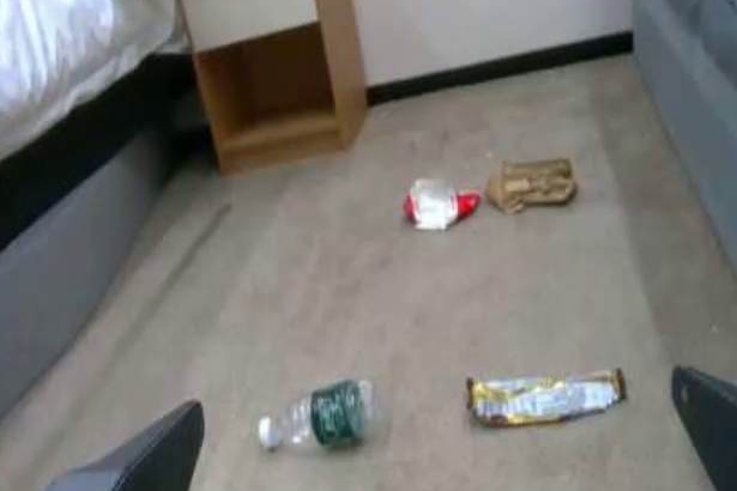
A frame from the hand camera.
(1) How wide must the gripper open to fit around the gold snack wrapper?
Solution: Around 55 mm, I'd say.
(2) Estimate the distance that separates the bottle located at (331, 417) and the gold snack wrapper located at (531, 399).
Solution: About 263 mm.
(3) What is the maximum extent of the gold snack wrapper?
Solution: Approximately 201 mm.
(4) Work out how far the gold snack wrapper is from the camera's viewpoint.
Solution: It's roughly 778 mm from the lens.
